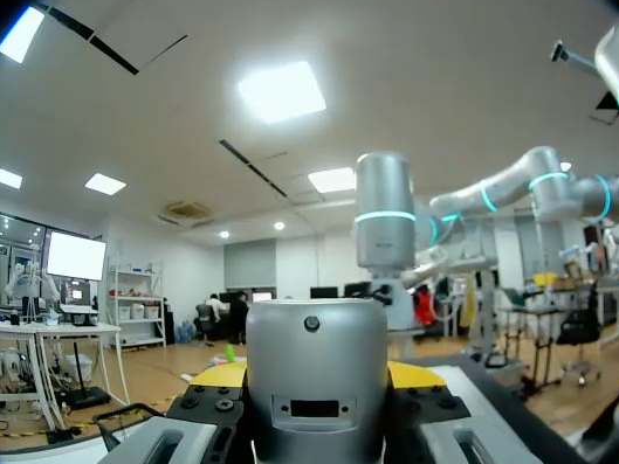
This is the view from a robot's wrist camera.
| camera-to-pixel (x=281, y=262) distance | 5.61 m |
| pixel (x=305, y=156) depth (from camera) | 2.91 m |
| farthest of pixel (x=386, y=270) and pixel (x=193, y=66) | pixel (x=193, y=66) |
